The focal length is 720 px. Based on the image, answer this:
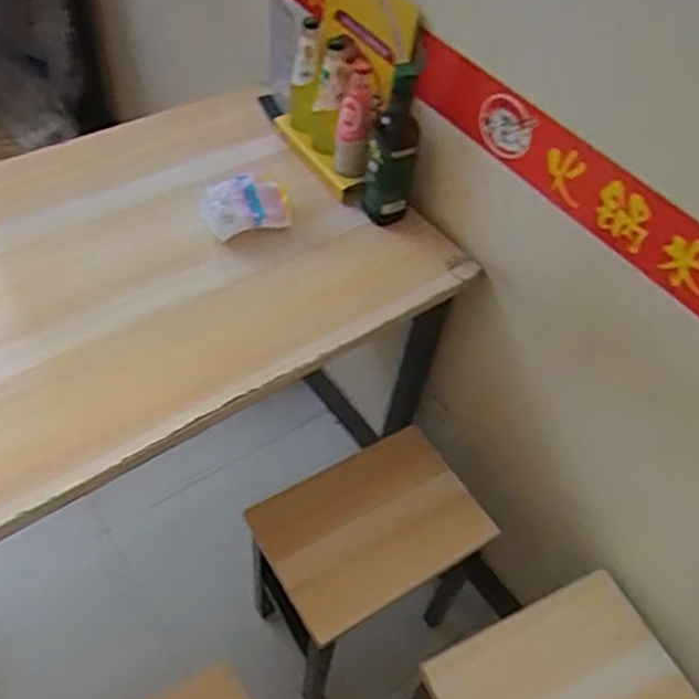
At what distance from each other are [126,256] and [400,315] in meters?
0.396

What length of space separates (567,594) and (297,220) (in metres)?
0.701

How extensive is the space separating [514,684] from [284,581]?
14.35 inches

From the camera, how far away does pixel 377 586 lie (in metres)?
1.087

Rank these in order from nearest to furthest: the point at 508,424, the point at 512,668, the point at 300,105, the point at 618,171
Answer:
the point at 618,171 → the point at 512,668 → the point at 300,105 → the point at 508,424

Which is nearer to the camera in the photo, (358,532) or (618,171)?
(618,171)

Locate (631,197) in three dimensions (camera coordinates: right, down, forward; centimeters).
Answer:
(32.2, -17.4, 82.2)

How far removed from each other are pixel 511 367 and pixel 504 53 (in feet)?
1.715

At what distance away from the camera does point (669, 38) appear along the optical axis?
1.115m

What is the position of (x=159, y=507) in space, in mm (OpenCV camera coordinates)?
(-412, 343, 1561)

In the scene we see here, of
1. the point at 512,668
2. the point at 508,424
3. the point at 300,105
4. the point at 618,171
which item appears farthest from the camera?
the point at 508,424

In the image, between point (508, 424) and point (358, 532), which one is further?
point (508, 424)

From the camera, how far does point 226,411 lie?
2.914 feet

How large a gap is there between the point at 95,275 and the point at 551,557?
3.123ft

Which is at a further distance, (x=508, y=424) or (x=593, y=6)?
(x=508, y=424)

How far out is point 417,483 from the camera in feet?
3.885

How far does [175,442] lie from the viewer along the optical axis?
2.838 ft

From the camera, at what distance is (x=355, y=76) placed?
3.444ft

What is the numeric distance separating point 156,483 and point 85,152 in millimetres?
735

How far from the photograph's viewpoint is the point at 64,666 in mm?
1397

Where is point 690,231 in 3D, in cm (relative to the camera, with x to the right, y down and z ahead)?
(37.4, -13.0, 78.9)

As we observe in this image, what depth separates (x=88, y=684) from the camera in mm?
1394

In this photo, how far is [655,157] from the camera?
1.257m
